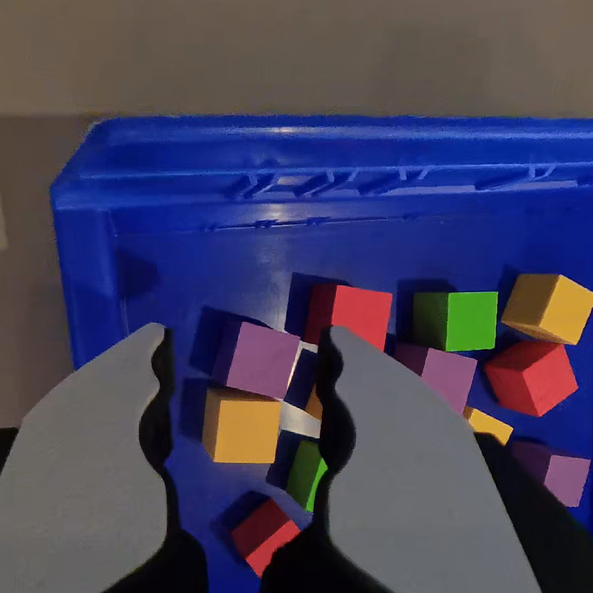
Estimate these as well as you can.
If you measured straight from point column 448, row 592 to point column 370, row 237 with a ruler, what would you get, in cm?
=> 19.5 centimetres
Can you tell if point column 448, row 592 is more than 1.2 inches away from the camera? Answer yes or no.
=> Yes
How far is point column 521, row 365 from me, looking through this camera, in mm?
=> 259 millimetres
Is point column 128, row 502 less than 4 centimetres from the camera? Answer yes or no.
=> No
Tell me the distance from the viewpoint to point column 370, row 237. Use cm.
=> 25.1 centimetres
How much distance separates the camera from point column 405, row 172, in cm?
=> 17.0 centimetres
